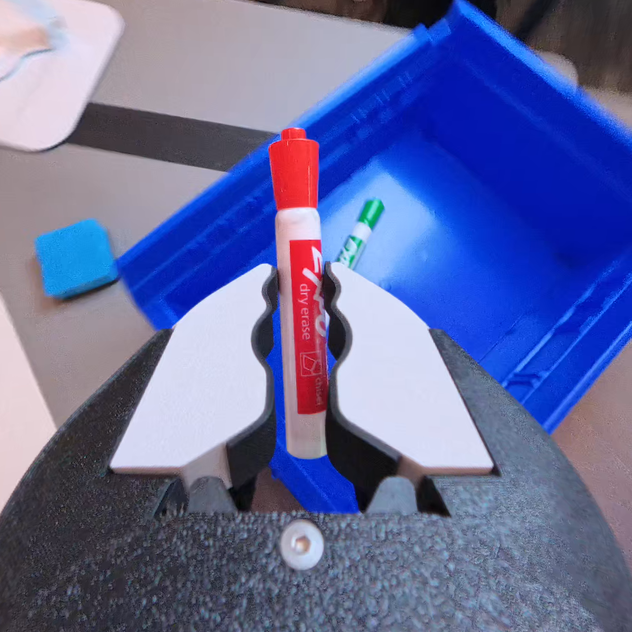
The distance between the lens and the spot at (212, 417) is 73 millimetres.
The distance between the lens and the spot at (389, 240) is 305 millimetres.
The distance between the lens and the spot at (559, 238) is 305 millimetres.
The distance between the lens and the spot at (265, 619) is 45 millimetres.
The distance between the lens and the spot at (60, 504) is 58 millimetres.
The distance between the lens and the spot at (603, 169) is 242 millimetres.
